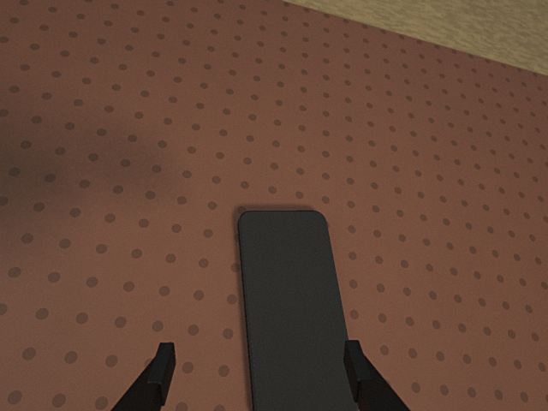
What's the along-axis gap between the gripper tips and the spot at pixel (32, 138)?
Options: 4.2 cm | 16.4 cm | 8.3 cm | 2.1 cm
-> 16.4 cm
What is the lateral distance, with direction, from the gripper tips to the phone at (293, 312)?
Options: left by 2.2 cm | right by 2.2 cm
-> right by 2.2 cm
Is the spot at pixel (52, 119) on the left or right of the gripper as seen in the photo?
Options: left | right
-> left
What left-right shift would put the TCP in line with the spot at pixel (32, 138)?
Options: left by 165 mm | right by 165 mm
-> left by 165 mm
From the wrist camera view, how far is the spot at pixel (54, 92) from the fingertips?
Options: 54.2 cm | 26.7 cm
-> 26.7 cm
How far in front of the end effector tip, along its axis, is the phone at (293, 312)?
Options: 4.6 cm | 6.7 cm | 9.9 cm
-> 9.9 cm
